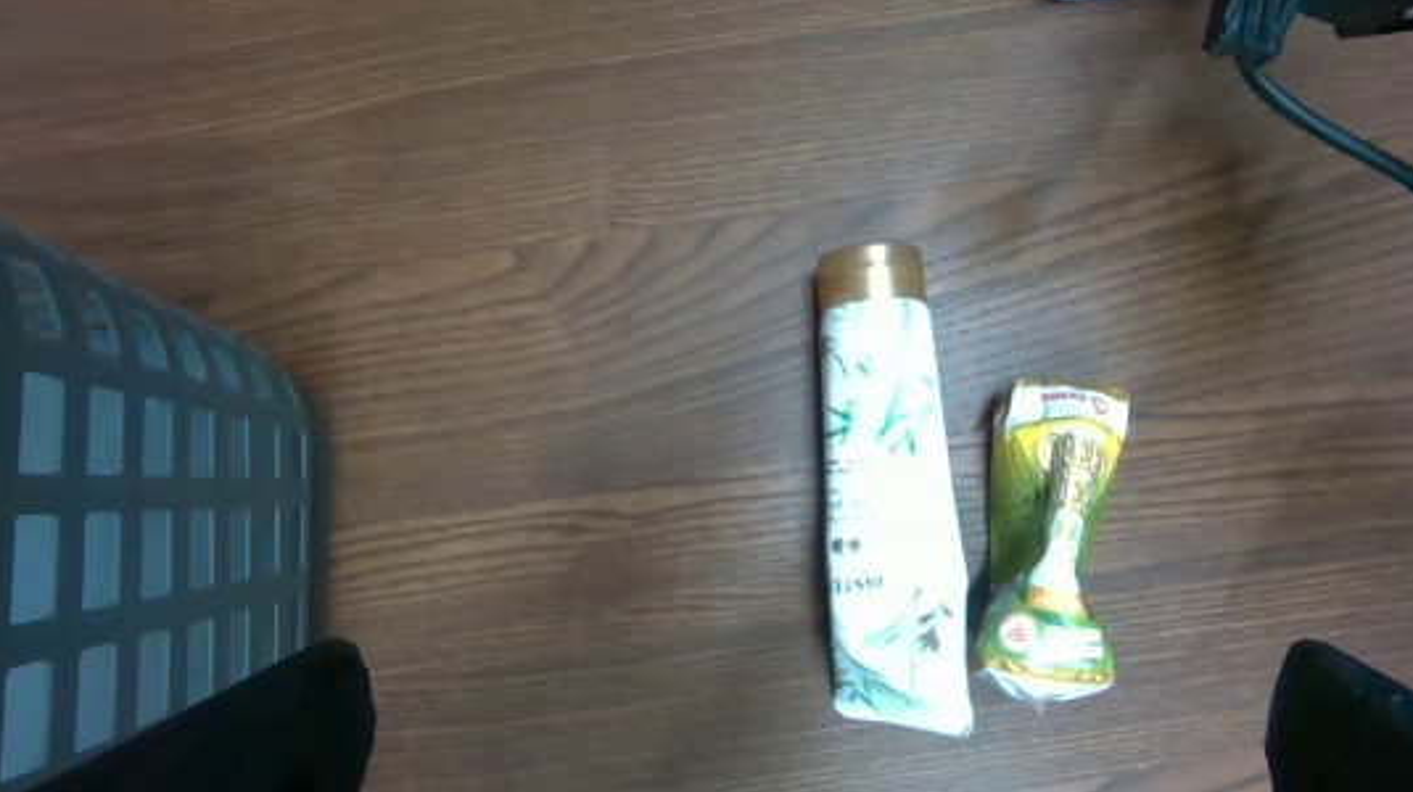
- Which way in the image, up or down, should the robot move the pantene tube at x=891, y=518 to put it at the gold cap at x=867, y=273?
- up
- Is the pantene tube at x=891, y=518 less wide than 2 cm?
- no
